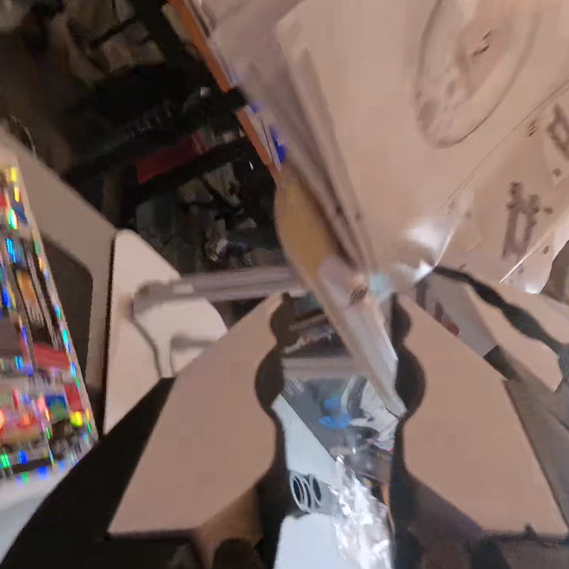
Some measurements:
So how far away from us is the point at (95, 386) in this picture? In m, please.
Maybe 0.254 meters.
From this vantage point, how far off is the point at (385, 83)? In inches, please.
Roughly 6.0 inches from the viewpoint.
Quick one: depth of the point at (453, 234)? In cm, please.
24.5 centimeters or so.
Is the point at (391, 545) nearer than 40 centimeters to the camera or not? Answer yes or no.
no
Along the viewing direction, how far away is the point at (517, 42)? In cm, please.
That's 18.6 centimeters.
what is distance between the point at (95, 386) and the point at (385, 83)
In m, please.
Approximately 0.224 meters.
